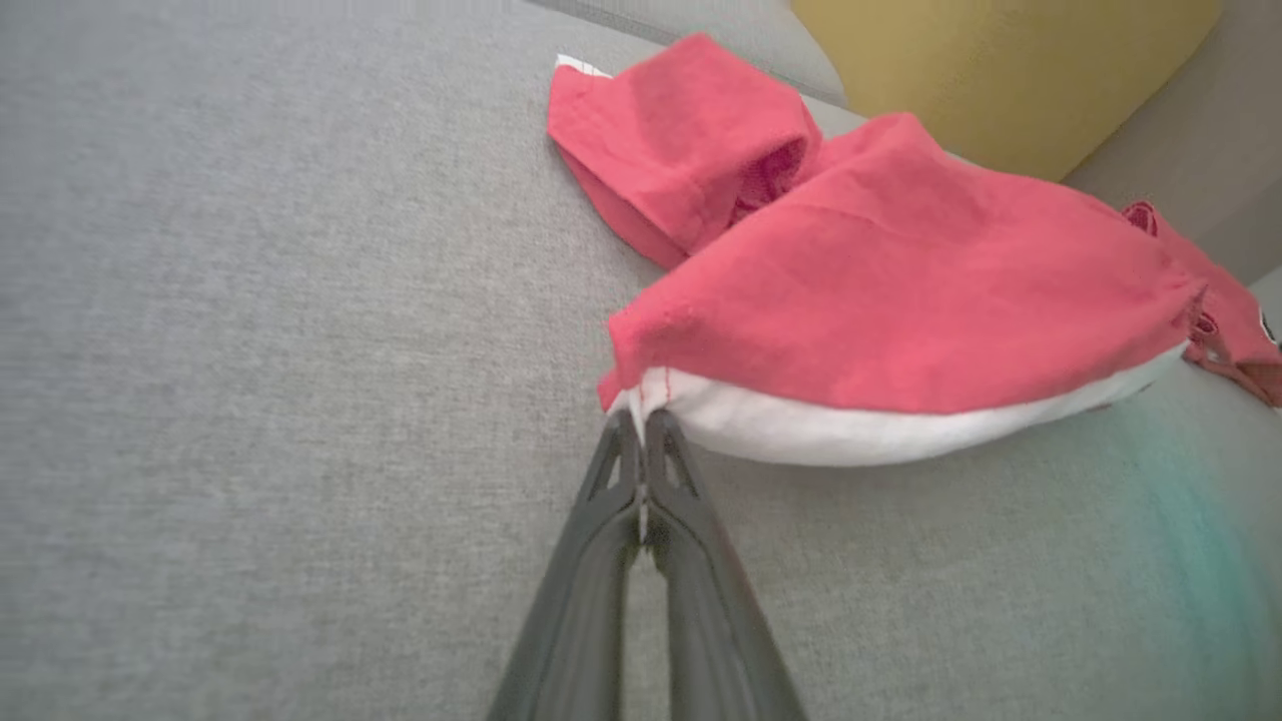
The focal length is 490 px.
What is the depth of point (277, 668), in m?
0.090
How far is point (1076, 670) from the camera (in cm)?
16.4
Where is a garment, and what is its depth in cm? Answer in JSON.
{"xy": [909, 303], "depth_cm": 15.7}
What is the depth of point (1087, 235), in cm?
20.3
